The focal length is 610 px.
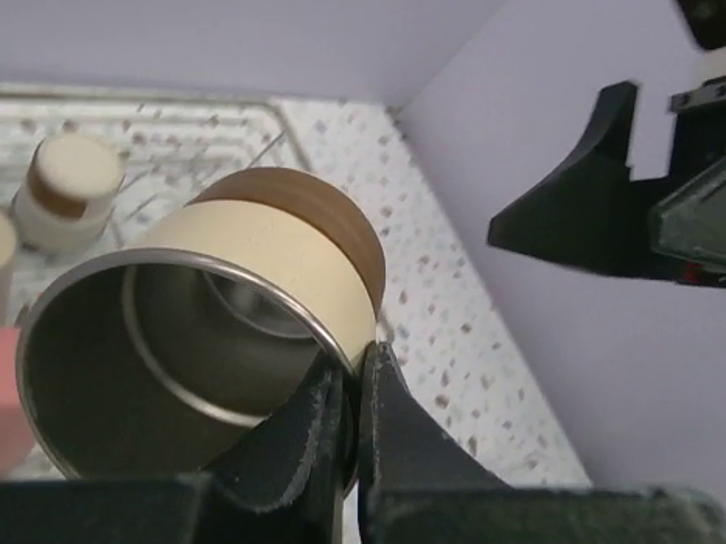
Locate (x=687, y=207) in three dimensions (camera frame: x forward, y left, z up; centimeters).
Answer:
(18.4, -10.2, 2.0)

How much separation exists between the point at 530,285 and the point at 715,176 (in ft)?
2.521

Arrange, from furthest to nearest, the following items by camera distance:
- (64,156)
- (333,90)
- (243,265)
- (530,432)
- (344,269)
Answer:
(333,90) → (530,432) → (64,156) → (344,269) → (243,265)

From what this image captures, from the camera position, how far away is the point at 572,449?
0.906 m

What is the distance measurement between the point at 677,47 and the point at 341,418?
0.821 m

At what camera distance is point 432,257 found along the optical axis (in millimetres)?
899

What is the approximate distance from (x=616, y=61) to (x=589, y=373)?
44.8 centimetres

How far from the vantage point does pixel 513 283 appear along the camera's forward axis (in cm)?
95.8

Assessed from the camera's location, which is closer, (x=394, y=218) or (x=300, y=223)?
(x=300, y=223)

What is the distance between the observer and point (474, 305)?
903 mm

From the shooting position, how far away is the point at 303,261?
14.0cm

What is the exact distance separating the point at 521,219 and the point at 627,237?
0.058 meters

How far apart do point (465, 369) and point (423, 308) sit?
0.327 ft

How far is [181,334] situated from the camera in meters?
0.184

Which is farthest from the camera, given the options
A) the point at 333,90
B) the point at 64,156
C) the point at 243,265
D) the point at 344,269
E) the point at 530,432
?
the point at 333,90

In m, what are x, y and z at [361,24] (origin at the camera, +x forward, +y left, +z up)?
(0.797, 0.002, 0.332)

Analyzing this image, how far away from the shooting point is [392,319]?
2.578ft

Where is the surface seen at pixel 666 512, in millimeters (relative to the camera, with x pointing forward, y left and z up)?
(32, -16, -13)

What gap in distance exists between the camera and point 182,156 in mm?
712

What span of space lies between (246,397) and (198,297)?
0.110 feet

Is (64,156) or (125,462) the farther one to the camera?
(64,156)

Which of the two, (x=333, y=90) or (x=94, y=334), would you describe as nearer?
(x=94, y=334)

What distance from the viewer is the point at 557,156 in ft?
2.870
